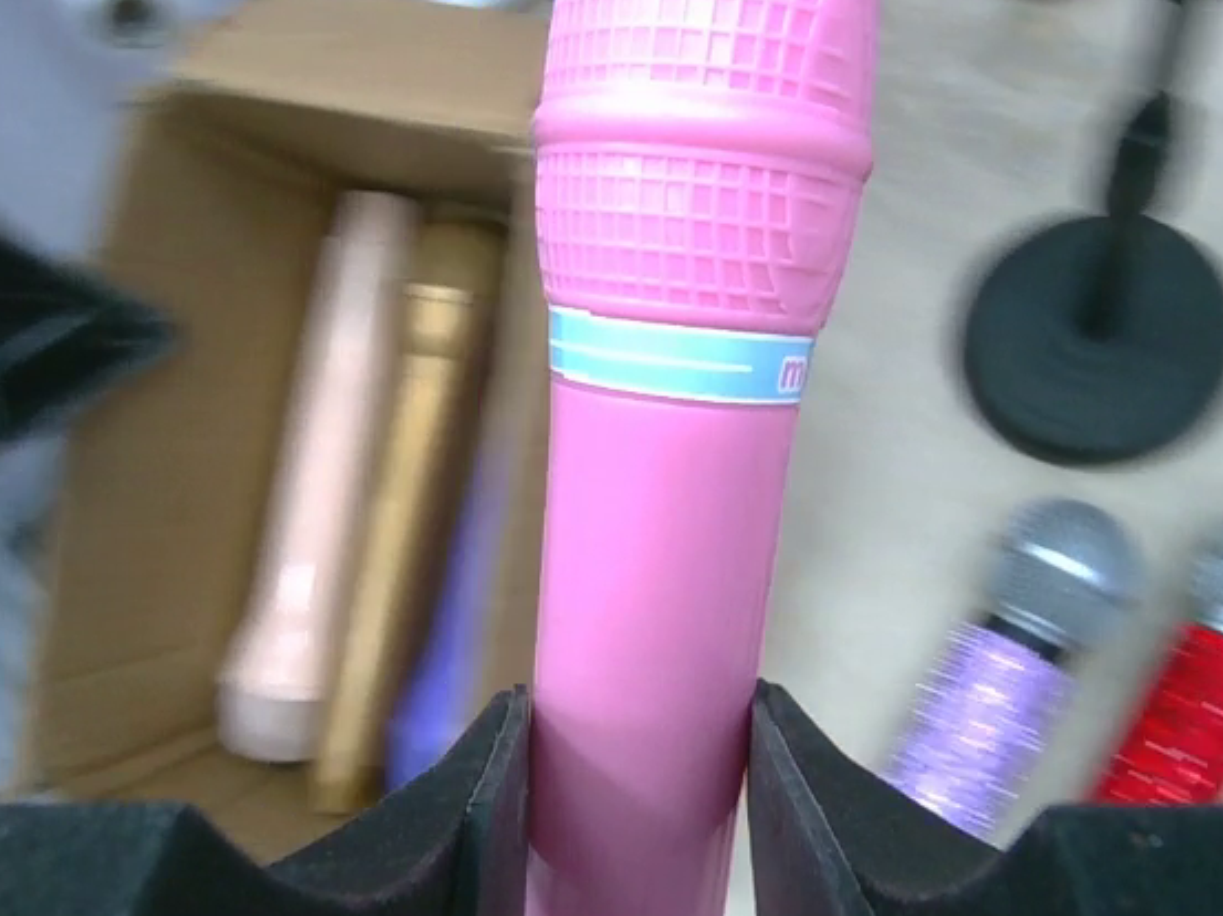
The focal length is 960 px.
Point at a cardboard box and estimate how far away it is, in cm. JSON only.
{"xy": [332, 94], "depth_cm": 27.2}
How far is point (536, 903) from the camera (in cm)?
13.0
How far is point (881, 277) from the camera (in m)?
0.43
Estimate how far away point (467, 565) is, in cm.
36.3
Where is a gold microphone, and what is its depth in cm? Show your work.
Pixel: (450, 293)
Endpoints: (369, 510), (450, 525)
Size in pixels = sqrt((450 - 369)**2 + (525 - 510)**2) = 82 px
Physical size ~ 3.0 cm
Distance from the camera = focal length * physical size / size in pixels = 960 * 3.0 / 82 = 35.1 cm
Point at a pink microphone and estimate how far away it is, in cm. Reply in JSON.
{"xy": [708, 76], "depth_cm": 10.1}
